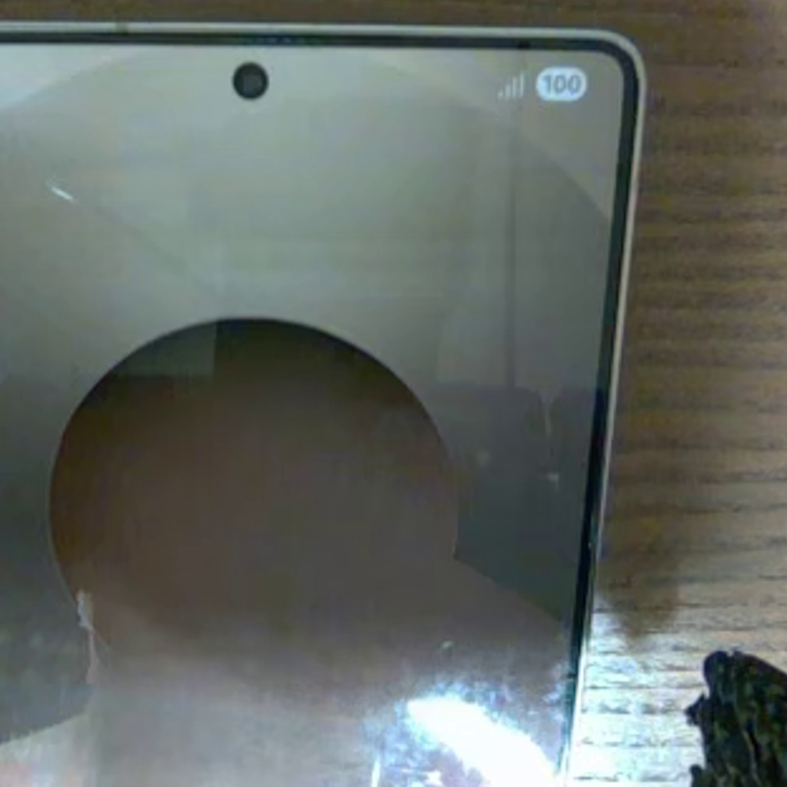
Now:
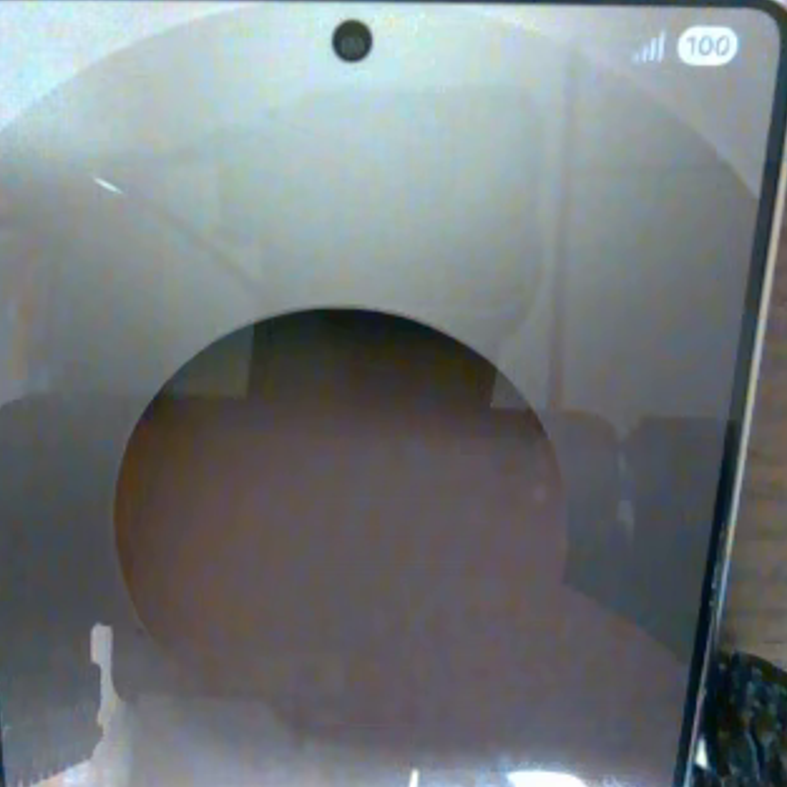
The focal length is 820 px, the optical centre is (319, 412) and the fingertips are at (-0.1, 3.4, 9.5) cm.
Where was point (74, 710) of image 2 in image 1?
[19, 692]
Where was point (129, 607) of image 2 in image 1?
[65, 595]
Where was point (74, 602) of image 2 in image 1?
[19, 587]
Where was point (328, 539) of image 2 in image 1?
[247, 523]
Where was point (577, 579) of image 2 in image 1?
[466, 555]
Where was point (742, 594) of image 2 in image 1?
[622, 567]
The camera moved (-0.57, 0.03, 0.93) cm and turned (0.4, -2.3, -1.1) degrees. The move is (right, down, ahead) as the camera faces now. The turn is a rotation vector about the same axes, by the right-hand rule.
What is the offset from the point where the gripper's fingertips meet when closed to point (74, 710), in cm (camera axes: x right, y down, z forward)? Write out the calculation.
In image 1: (19, 692)
Lens distortion: small
Without the rotation = (19, 692) rotated by (-0.4, 2.3, 1.1) degrees = (50, 689)
Disparity in x = 50 − 74 = -24 px
Pixels from centre = 50 − 319 = -269 px
Depth = (focal length × move right − pixels from centre × move ahead) ÷ disparity = (820 × (-0.57) − (-269) × 0.93) ÷ (-24) = (-467.4 − (-250.17)) ÷ (-24) = -217.23 ÷ (-24) = 9.1 cm
Right of the camera = (x − centre x) × depth ÷ focal length = (74 − 319) × 9.1 ÷ 820 = -2.7 cm
Down from the camera = (y − centre y) × depth ÷ focal length = (710 − 412) × 9.1 ÷ 820 = 3.3 cm
Offset = (right, down, depth) − fingertips = (-2.7, 3.3, 9.1) − (-0.1, 3.4, 9.5) = (-2.6, -0.1, -0.4) cm
Between the fingers? maybe
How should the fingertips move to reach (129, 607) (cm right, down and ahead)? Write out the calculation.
In image 1: (65, 595)
Lens distortion: small
Without the rotation = (65, 595) rotated by (-0.4, 2.3, 1.1) degrees = (97, 594)
Disparity in x = 97 − 129 = -32 px
Pixels from centre = 97 − 319 = -222 px
Depth = (focal length × move right − pixels from centre × move ahead) ÷ disparity = (820 × (-0.57) − (-222) × 0.93) ÷ (-32) = (-467.4 − (-206.46)) ÷ (-32) = -260.94 ÷ (-32) = 8.2 cm
Right of the camera = (x − centre x) × depth ÷ focal length = (129 − 319) × 8.2 ÷ 820 = -1.9 cm
Down from the camera = (y − centre y) × depth ÷ focal length = (607 − 412) × 8.2 ÷ 820 = 1.9 cm
Offset = (right, down, depth) − fingertips = (-1.9, 1.9, 8.2) − (-0.1, 3.4, 9.5) = (-1.8, -1.5, -1.3) cm
Between the fingers? no
